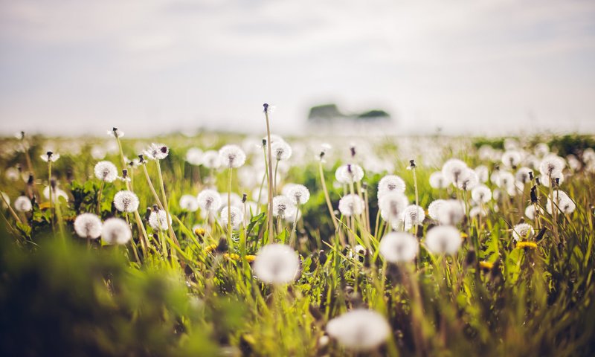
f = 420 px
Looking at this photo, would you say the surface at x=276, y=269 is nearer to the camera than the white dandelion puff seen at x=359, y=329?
No.
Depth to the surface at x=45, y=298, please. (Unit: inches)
11.4 in.
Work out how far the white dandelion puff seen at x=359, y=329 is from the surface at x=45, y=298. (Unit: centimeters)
21.9 cm.
